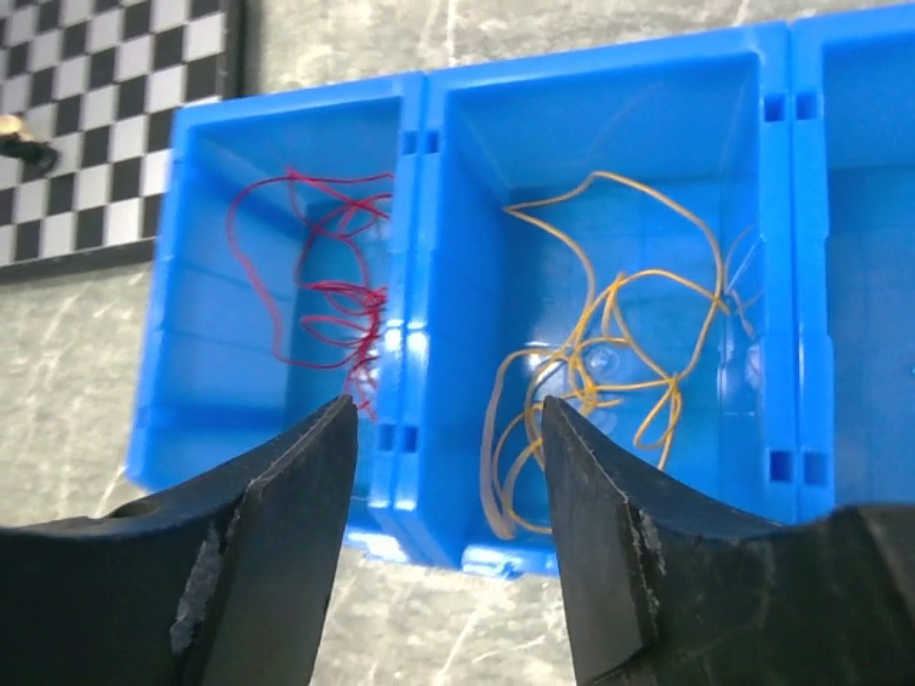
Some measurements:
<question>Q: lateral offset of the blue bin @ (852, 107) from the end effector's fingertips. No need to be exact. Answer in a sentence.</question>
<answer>Seen from the wrist camera, the blue bin @ (852, 107) is offset from the fingertips by 17 centimeters right.</answer>
